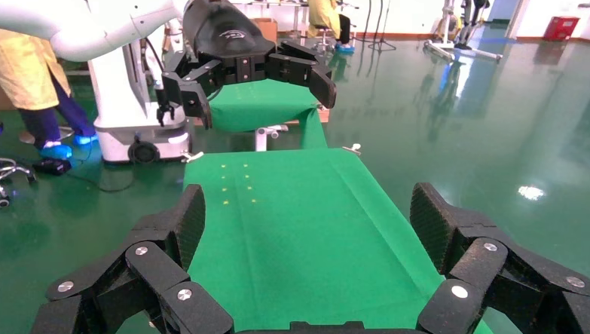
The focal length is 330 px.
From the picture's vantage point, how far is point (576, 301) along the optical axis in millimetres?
83

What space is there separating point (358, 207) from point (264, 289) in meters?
0.336

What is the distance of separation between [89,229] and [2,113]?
1715mm

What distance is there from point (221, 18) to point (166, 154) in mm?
1811

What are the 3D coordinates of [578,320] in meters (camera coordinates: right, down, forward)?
(0.067, 0.036, 0.078)

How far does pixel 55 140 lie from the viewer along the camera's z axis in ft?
6.203

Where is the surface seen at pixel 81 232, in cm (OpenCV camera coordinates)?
(-97.1, 29.9, 145.6)

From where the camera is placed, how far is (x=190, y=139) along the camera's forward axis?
2.096 m

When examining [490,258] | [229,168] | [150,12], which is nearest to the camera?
[490,258]

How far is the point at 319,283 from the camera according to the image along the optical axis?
25.52 inches

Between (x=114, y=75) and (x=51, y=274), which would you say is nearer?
(x=51, y=274)

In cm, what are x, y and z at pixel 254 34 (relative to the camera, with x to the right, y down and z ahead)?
(-4.0, -12.9, 32.1)

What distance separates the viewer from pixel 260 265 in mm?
684

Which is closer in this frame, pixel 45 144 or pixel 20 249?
pixel 20 249

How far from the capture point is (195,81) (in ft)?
0.858

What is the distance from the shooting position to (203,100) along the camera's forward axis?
25.6 centimetres

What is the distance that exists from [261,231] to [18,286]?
111.0 cm

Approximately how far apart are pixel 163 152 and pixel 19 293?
3.290 feet

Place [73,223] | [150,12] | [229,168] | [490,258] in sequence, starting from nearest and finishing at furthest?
[490,258] < [150,12] < [229,168] < [73,223]

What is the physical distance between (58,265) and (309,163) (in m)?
1.123

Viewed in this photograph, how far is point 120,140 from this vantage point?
187.9 cm

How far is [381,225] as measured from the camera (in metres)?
0.795

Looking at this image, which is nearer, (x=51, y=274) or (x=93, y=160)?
(x=51, y=274)
